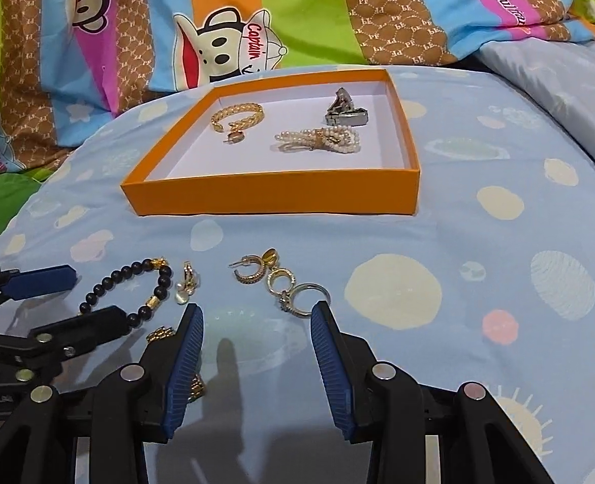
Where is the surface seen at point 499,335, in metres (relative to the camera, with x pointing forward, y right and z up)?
(0.121, 0.096, -0.043)

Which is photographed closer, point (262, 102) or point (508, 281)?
point (508, 281)

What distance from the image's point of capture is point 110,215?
0.24 meters

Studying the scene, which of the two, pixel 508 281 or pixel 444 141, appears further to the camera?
pixel 444 141

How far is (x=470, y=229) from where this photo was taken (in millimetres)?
168

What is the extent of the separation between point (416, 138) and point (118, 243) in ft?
0.85

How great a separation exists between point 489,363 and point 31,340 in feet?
0.66

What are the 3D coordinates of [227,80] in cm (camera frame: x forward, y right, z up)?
(43.3, -10.2, 25.0)

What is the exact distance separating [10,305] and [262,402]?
0.24m

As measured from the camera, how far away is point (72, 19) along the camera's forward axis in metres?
0.41

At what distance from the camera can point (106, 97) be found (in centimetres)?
56.3

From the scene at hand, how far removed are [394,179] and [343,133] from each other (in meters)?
0.09

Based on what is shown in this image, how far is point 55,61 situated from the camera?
1.403 feet

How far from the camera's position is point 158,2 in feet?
1.44

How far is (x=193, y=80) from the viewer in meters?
0.51

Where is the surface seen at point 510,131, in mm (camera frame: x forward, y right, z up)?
(235, 206, 100)

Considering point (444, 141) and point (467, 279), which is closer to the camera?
point (467, 279)

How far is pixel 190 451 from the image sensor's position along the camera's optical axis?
0.11 metres

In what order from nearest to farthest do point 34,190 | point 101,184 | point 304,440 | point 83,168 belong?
point 304,440, point 101,184, point 83,168, point 34,190

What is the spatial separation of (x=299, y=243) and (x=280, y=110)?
203 millimetres

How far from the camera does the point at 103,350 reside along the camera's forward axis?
0.15 meters

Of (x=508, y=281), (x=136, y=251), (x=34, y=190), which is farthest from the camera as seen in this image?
(x=34, y=190)

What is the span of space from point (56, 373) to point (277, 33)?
0.56 m
